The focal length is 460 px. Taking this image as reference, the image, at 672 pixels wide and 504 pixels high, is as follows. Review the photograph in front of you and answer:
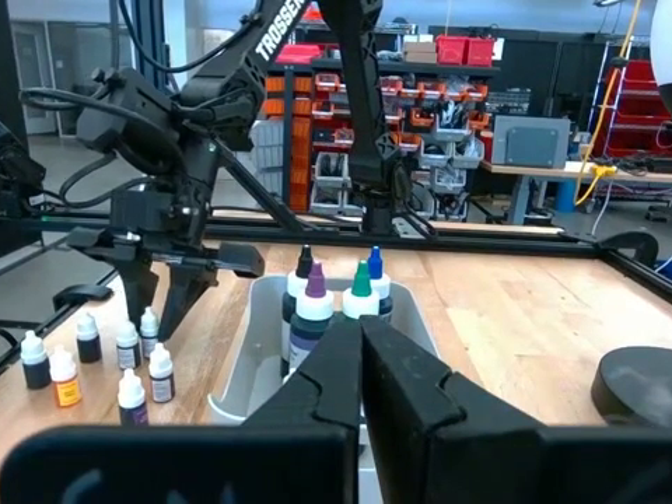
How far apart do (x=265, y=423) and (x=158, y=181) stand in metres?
0.411

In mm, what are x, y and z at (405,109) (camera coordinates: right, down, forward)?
(332, -685, 2207)

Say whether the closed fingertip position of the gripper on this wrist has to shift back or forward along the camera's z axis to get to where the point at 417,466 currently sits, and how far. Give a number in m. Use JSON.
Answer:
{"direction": "back", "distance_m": 0.045}

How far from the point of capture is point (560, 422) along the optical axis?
367 millimetres

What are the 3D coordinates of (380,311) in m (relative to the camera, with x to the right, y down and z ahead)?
(0.034, 0.046, 0.353)

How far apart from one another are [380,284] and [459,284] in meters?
0.297

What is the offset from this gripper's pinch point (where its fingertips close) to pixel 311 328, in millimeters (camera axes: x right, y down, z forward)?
(-23, 35, 214)

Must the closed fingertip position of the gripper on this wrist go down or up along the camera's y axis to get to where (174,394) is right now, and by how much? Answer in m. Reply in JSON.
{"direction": "down", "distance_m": 0.097}

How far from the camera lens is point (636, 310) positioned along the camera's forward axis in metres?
0.577

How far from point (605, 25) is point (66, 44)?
5.137 metres

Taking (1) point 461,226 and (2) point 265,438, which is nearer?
(2) point 265,438

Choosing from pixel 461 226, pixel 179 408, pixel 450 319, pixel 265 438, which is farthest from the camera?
pixel 461 226

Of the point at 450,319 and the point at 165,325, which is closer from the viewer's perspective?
the point at 165,325

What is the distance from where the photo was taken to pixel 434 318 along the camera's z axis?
52.5 centimetres

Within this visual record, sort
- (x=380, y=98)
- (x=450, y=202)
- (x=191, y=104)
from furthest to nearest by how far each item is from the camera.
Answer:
(x=450, y=202)
(x=380, y=98)
(x=191, y=104)

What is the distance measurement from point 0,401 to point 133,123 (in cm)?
24.7

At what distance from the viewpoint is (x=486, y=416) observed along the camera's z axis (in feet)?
0.201

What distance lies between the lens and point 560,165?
2240 mm

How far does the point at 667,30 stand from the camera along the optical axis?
0.961 feet

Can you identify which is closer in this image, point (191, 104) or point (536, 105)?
point (191, 104)

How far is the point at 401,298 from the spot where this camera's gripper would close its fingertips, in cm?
28.9

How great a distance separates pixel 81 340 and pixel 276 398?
39.2 centimetres

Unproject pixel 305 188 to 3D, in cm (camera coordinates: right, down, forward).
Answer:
(-17.1, -35.6, 254.4)

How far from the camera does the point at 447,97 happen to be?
85.18 inches

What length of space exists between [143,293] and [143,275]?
0.018m

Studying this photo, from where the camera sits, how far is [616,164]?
2.367 m

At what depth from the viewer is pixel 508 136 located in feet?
7.313
